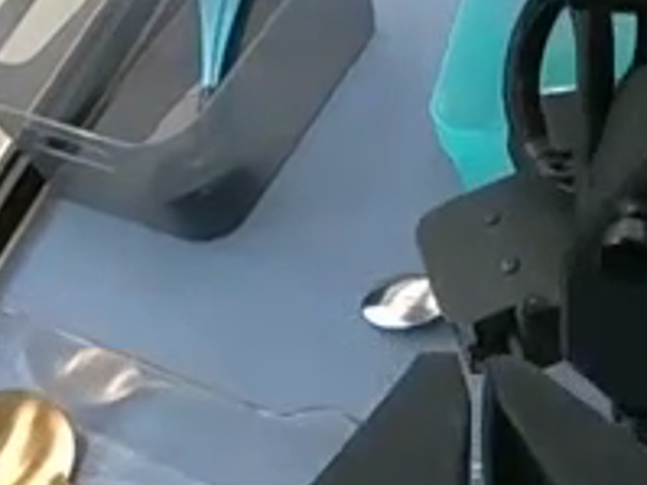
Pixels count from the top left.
distance from camera to the spot at [268, 157]: 20.8 in
the spot at [352, 320] z-depth: 18.8 in
the spot at [346, 115] distance from lens: 21.9 in
